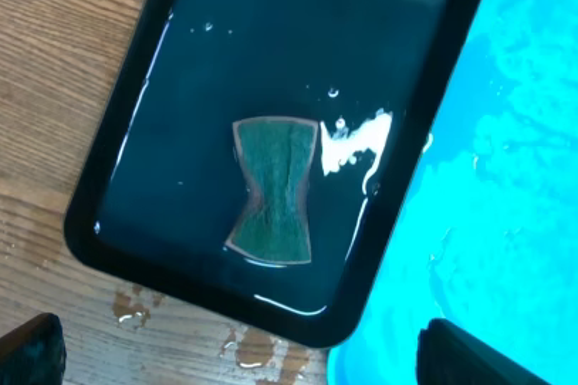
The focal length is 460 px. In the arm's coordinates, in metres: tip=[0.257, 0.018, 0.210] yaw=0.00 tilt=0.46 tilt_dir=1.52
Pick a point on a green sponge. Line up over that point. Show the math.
Green sponge: pixel (274, 189)
Spot straight below the gripper: (233, 228)
Error right in the image: about 0.025 m
Error up in the image: about 0.025 m
Image right, in the arm's axes = (cos(yaw), sin(yaw)) = (cos(0.00), sin(0.00)) = (1.000, 0.000)
Image up, in the arm's axes = (-sin(yaw), cos(yaw)) = (0.000, 1.000)
Move = error right * image right + error up * image up = 0.025 * (1.000, 0.000) + 0.025 * (0.000, 1.000) = (0.025, 0.025) m
Goal = tip + move = (0.257, 0.018) + (0.025, 0.025) = (0.282, 0.043) m
Distance to move = sqrt(0.025^2 + 0.025^2) = 0.035 m
Lined up to begin with (within 0.02 m)? 0.035 >= 0.02, so no
